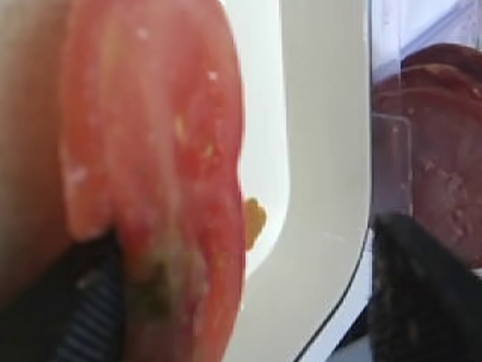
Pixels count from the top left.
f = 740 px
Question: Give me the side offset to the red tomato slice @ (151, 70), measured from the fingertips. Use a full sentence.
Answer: The arm's lateral step to align the jaws with the red tomato slice @ (151, 70) is 1.7 cm to the left.

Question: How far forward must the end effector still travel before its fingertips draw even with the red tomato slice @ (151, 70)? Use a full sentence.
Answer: The gripper's remaining advance to be level with the red tomato slice @ (151, 70) is 0.5 cm.

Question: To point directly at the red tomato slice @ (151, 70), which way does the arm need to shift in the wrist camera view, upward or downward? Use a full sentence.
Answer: For the jaws to point directly at the red tomato slice @ (151, 70), the camera frame direction is up.

